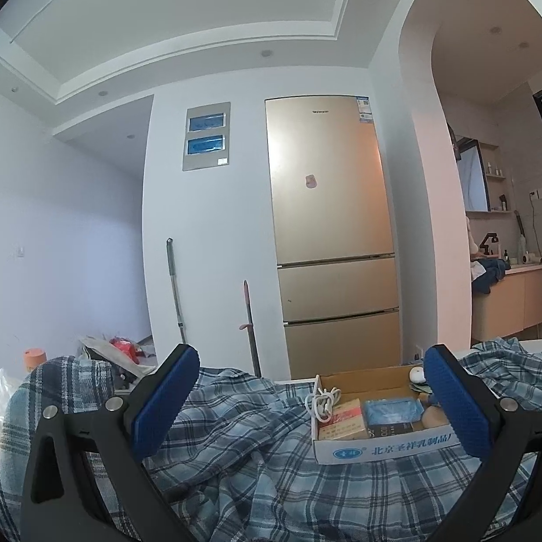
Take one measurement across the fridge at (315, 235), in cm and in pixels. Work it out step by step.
Real size ≈ 51.1 cm
Edges: (275, 239), (390, 229)
Size in pixels = √((390 − 275)² + (239 − 229)²) = 115 px
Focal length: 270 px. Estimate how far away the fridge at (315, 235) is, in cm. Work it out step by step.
Depth = focal length × real size ÷ size in pixels = 270 × 51.1 ÷ 115 = 120.0 cm
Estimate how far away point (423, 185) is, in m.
1.296
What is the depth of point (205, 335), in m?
1.588
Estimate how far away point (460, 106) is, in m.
1.725
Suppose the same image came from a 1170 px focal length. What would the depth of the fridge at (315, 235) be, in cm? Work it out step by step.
Depth = focal length × real size ÷ size in pixels = 1170 × 51.1 ÷ 115 = 519.9 cm
